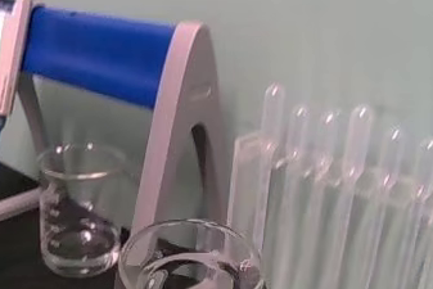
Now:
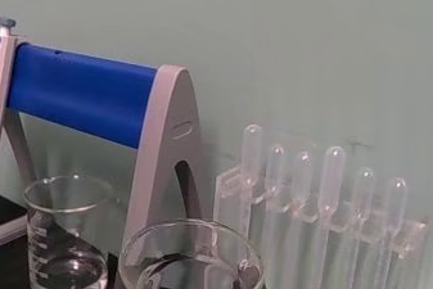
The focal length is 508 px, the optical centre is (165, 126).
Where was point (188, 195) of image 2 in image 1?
[204, 160]
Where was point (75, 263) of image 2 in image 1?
[87, 235]
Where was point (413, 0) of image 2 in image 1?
out of view
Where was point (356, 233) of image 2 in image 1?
[383, 198]
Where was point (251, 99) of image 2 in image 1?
[273, 64]
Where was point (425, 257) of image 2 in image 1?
out of view
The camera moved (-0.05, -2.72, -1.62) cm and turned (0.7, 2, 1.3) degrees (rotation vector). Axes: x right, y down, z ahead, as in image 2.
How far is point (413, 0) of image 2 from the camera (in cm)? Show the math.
Same point in image 1: out of view, so can't triangulate
Depth by eye: about 36.1 cm
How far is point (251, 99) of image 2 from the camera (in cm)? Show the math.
Same point in image 1: (273, 64)
Lens distortion: small
Corrected for the turn = (273, 64) rotated by (-0.7, -2, -1.3) degrees = (253, 68)
Parallax in y = 68 - 99 = -31 px
Pixels from centre = 68 - 126 = -58 px
Depth = (focal length * move down - pixels from centre * move ahead) / parallax = (508 * (-2.72) - (-58) * (-1.62)) / (-31) = (-1381.76 - 93.96) / (-31) = -1475.72 / (-31) = 47.6 cm
